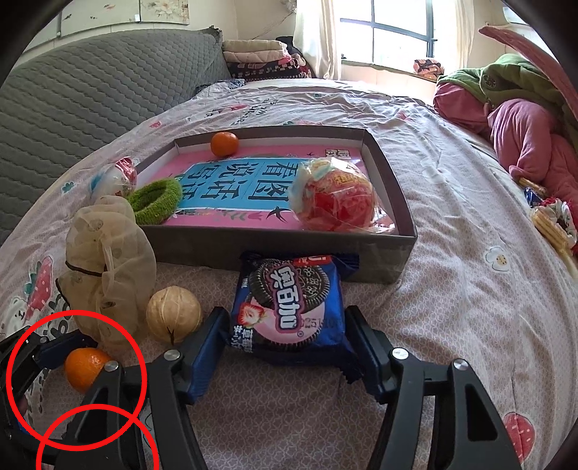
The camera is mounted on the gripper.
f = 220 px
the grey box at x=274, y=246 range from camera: 0.120 metres
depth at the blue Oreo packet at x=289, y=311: 0.092 metres
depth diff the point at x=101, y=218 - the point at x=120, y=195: -0.085 metres
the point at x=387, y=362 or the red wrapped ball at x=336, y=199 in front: The point at x=387, y=362
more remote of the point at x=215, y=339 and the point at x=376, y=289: The point at x=376, y=289
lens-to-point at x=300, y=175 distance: 0.127 metres
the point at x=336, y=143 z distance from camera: 0.271 metres
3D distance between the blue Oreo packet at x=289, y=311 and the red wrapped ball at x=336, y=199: 0.058 metres
